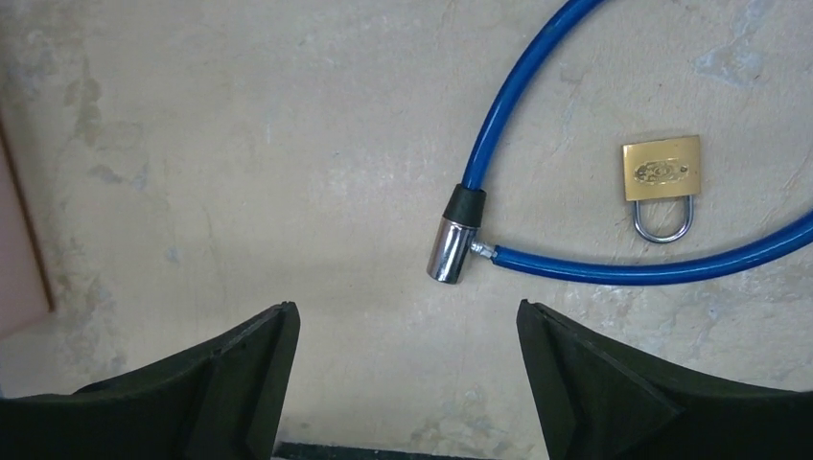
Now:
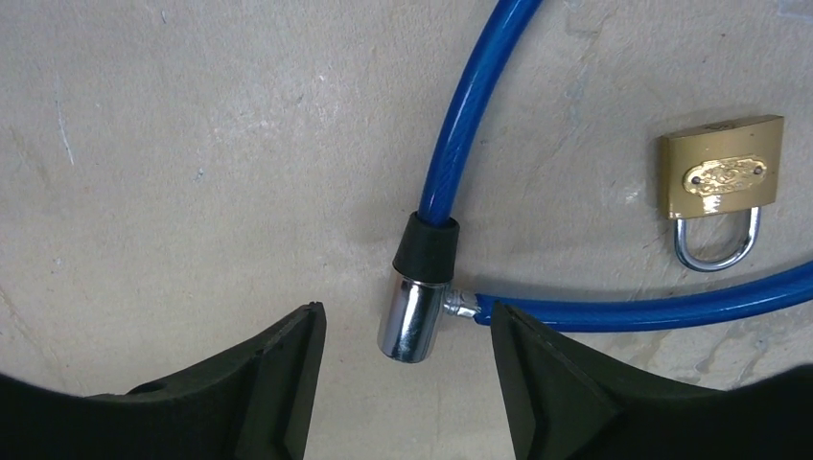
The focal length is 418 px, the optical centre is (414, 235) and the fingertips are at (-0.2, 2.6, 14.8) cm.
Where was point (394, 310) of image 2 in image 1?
[440, 244]
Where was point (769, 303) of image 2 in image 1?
[715, 270]
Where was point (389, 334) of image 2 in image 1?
[435, 261]
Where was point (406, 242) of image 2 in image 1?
[452, 200]
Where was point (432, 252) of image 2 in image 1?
[466, 205]
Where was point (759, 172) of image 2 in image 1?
[684, 171]
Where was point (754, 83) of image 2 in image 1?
[684, 115]
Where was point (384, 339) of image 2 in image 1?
[431, 265]
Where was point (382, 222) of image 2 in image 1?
[440, 191]
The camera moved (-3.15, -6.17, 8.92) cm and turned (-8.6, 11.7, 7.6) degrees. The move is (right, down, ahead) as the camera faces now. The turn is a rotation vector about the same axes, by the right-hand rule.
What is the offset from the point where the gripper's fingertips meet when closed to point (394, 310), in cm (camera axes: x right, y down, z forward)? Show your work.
Same point in image 1: (440, 244)
Lens distortion: small
Without the rotation = (440, 244) rotated by (8.6, -11.7, -7.6) degrees = (351, 183)
Disparity in y = 183 - 310 = -127 px
Pixels from centre = 183 - 235 = -52 px
Depth = (focal length * move down - pixels from centre * move ahead) / disparity = (418 * (-6.17) - (-52) * 8.92) / (-127) = (-2579.06 - (-463.84)) / (-127) = -2115.22 / (-127) = 16.7 cm
Right of the camera = (x - centre x) * depth / focal length = (394 - 414) * 16.7 / 418 = -0.8 cm
Down from the camera = (y - centre y) * depth / focal length = (310 - 235) * 16.7 / 418 = 3.0 cm
Offset = (right, down, depth) - fingertips = (-0.8, 3.0, 16.7) - (-0.2, 2.6, 14.8) = (-0.6, 0.4, 1.9) cm
If I closed now, would that point be between the fingertips? maybe
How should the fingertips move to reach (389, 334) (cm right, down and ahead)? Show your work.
Same point in image 1: (435, 261)
Lens distortion: small
Without the rotation = (435, 261) rotated by (8.6, -11.7, -7.6) degrees = (348, 201)
Disparity in y = 201 - 334 = -133 px
Pixels from centre = 201 - 235 = -34 px
Depth = (focal length * move down - pixels from centre * move ahead) / disparity = (418 * (-6.17) - (-34) * 8.92) / (-133) = (-2579.06 - (-303.28)) / (-133) = -2275.78 / (-133) = 17.1 cm
Right of the camera = (x - centre x) * depth / focal length = (389 - 414) * 17.1 / 418 = -1.0 cm
Down from the camera = (y - centre y) * depth / focal length = (334 - 235) * 17.1 / 418 = 4.0 cm
Offset = (right, down, depth) - fingertips = (-1.0, 4.0, 17.1) - (-0.2, 2.6, 14.8) = (-0.8, 1.4, 2.3) cm
If I closed now, would that point be between the fingertips? no
